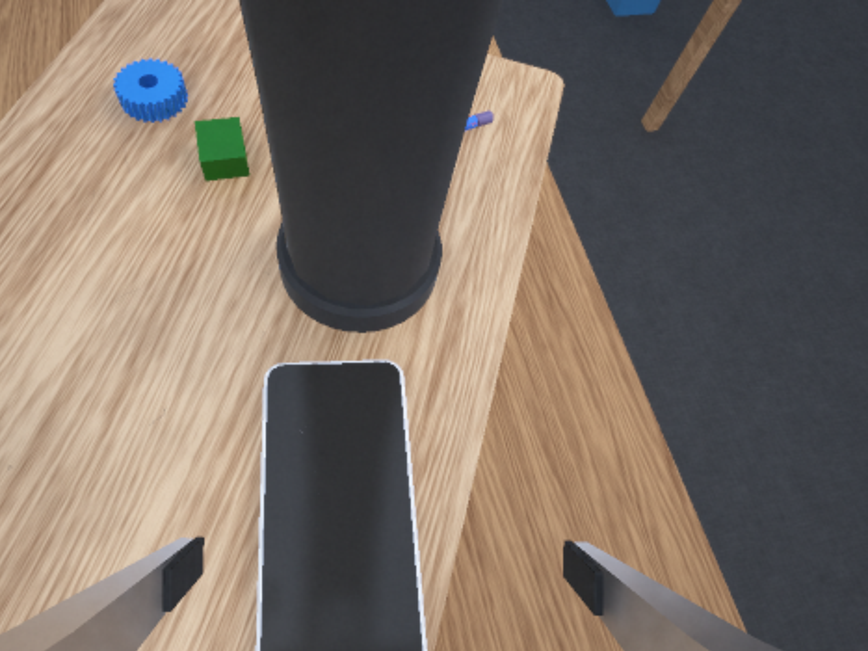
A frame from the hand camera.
| the gear left or right of hand | left |
| the phone ahead of fingertips along the approach axis | 0.093 meters |
| side offset from the jaws to the block | left 0.095 meters |
| forward gap from the gripper tips along the gripper's pointing direction to the block | 0.171 meters |
| approach-axis distance from the gripper tips to the gear | 0.190 meters |
| gripper advance needed to reach pixel x=236, y=205 | 0.174 meters |
